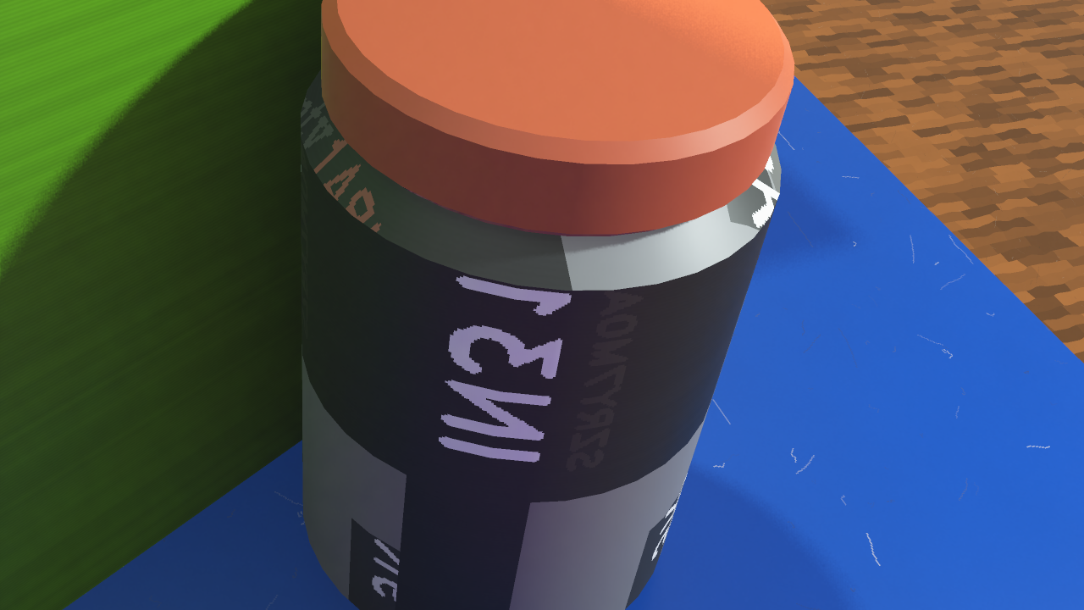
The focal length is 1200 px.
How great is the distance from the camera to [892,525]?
0.838 ft

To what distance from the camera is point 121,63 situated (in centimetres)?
16.2

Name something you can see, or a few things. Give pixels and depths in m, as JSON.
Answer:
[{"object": "jar", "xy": [522, 285], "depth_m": 0.154}]

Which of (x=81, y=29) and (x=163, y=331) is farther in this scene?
(x=163, y=331)

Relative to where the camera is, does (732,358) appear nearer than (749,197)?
No

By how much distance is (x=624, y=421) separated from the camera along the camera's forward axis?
0.578ft

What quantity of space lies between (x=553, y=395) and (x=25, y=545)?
9.6 centimetres

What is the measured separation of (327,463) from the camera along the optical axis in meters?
0.200

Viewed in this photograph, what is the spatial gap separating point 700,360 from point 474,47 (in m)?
0.058

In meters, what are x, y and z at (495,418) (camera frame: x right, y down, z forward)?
(-0.007, 0.016, 0.171)

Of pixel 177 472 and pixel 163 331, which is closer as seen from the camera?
pixel 163 331

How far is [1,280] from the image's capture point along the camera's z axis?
0.165 meters

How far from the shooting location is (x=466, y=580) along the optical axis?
0.649 ft

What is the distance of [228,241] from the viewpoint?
7.84 inches

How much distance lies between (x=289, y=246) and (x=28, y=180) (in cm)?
5.9

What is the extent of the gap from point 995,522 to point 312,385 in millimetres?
154

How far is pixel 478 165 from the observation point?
0.481ft

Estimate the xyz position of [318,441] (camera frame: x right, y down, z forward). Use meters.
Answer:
(-0.038, 0.023, 0.201)
